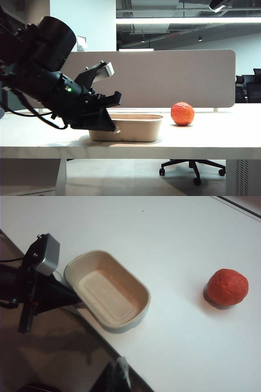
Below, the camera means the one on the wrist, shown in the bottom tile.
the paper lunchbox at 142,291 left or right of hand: right
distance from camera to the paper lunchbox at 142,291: 384mm
